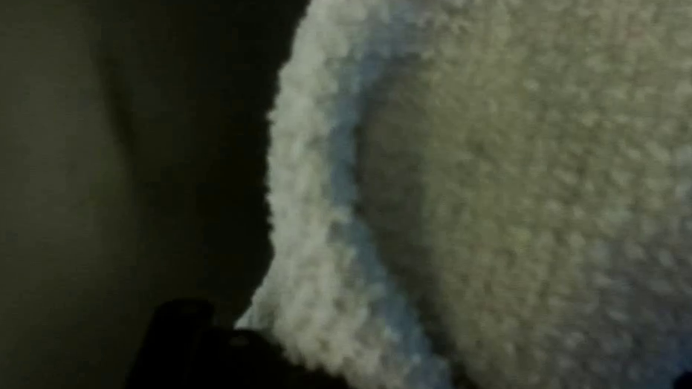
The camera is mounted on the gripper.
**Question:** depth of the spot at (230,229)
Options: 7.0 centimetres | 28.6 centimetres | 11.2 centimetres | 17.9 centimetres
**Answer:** 17.9 centimetres

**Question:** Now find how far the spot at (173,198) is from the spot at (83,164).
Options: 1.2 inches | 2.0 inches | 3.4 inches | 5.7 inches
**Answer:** 1.2 inches

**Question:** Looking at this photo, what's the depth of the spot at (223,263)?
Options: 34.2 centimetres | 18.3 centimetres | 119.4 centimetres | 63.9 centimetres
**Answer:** 18.3 centimetres

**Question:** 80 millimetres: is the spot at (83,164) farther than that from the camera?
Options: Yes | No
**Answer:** Yes

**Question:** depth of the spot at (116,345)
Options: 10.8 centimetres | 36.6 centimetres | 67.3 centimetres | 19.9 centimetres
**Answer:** 19.9 centimetres

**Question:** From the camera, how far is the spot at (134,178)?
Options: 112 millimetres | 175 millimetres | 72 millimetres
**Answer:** 175 millimetres

